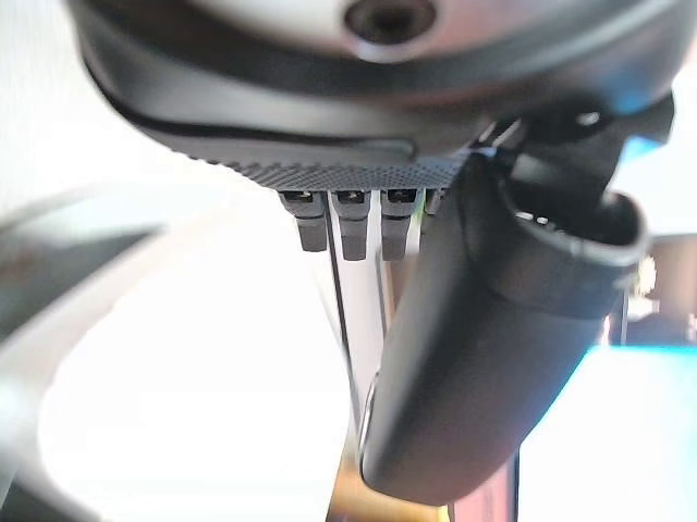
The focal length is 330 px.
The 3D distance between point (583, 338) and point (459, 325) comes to 0.020m.
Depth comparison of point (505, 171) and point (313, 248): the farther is point (313, 248).
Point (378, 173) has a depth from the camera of 0.074m.
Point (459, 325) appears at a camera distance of 0.063m.
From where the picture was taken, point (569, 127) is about 0.051m away.
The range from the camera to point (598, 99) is 0.046m.
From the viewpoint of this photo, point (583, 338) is 0.056m away.
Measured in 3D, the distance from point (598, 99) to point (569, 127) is 0.005m.
